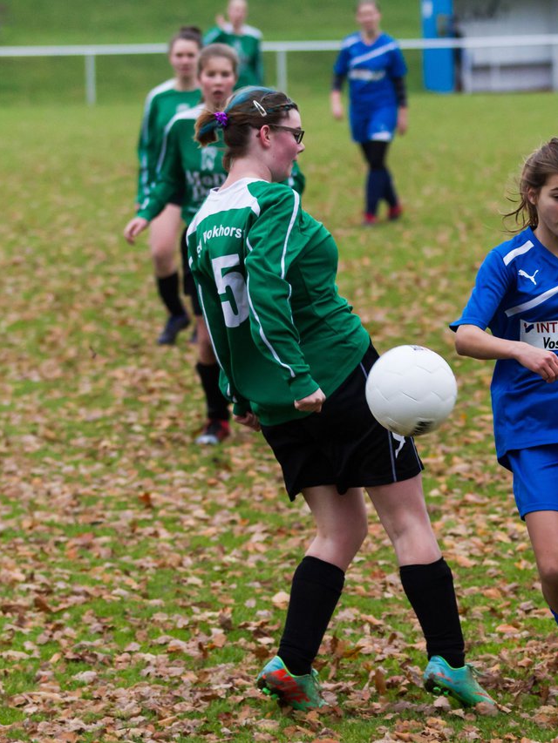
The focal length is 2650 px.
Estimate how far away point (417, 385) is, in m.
8.500
